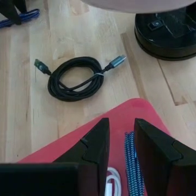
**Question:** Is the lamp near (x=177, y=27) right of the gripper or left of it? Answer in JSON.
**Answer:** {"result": "right"}

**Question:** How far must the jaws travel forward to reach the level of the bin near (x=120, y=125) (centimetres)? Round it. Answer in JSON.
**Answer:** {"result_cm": 12}

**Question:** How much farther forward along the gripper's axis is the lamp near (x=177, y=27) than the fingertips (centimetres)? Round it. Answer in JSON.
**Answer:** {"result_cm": 19}

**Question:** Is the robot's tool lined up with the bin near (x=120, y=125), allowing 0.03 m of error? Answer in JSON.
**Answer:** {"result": false}

